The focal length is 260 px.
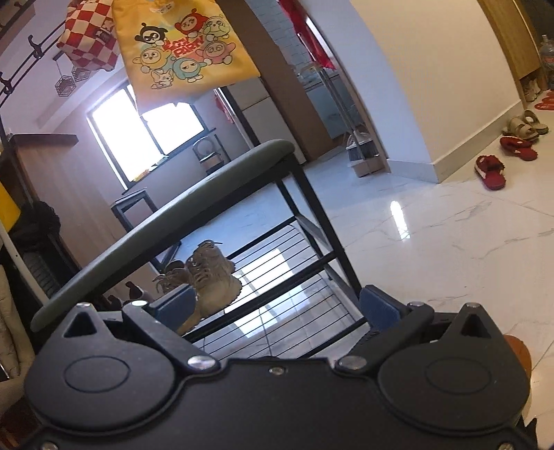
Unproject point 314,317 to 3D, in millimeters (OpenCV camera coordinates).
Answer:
(105, 259, 717)

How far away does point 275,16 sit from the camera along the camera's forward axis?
2363 millimetres

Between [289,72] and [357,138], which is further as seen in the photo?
[289,72]

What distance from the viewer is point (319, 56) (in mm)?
1197

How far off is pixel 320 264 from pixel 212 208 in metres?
0.218

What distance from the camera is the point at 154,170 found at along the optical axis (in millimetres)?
3206

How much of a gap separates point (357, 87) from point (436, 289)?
1015 millimetres

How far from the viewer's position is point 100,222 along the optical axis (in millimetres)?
985

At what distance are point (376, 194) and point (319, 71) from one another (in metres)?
0.774

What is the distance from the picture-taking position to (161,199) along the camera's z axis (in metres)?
3.268

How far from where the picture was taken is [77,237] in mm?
783

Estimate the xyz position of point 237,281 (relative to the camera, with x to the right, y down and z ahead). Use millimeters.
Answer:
(-88, 114, 547)

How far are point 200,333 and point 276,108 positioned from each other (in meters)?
2.628

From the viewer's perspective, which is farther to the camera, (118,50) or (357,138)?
(357,138)

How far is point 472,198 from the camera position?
2.416ft

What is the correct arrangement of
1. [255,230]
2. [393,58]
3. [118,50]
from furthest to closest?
[255,230], [393,58], [118,50]

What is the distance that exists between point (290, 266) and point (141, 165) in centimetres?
312.2

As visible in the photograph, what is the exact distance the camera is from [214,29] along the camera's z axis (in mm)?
503

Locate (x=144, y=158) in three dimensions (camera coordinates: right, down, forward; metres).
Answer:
(-1.891, -0.995, 3.212)

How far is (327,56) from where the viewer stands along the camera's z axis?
114.9cm

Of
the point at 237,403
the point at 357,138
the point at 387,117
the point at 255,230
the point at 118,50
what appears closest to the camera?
the point at 237,403

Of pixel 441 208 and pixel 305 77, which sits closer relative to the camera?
pixel 441 208

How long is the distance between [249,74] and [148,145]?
3.232 metres
